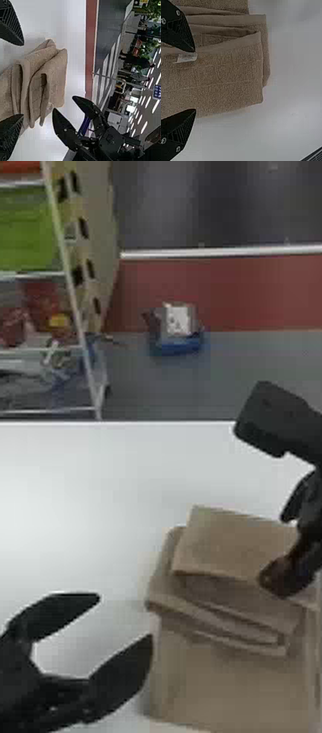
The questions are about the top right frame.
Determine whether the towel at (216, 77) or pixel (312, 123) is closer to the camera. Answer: The towel at (216, 77) is the nearer one.
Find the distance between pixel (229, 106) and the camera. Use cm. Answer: About 25.8 cm.
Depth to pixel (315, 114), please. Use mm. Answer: Approximately 358 mm.
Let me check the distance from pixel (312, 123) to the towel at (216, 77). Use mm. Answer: Just about 275 mm.
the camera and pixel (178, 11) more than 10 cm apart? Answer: yes
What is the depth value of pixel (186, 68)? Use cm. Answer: That's 23.2 cm.
